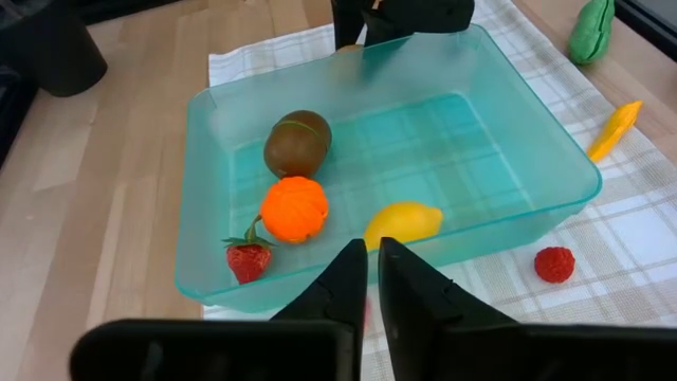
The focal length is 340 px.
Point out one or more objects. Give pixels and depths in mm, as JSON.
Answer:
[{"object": "small strawberry", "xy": [246, 259], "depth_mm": 242}, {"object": "orange ball", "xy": [294, 207], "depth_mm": 250}, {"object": "yellow lemon", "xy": [403, 223], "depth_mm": 225}]

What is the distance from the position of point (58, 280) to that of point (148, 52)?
33.6cm

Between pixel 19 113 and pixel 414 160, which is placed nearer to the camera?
pixel 414 160

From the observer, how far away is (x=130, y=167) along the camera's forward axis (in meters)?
0.355

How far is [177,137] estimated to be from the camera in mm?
370

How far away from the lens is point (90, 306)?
0.272 metres

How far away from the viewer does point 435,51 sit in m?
0.310

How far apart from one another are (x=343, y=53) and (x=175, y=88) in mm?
243

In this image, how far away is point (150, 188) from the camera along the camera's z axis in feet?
1.095

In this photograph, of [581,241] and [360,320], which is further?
[581,241]

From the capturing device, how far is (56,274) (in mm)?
294

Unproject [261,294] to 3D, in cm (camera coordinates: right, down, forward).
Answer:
(-4.9, 6.1, 20.9)

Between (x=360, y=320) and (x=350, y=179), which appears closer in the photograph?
(x=360, y=320)

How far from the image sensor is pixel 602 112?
293 millimetres

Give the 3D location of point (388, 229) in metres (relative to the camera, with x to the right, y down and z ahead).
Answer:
(0.032, 0.023, 0.230)

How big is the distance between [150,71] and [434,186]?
0.403 meters

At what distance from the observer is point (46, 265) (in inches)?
11.86

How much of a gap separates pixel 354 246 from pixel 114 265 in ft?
0.920
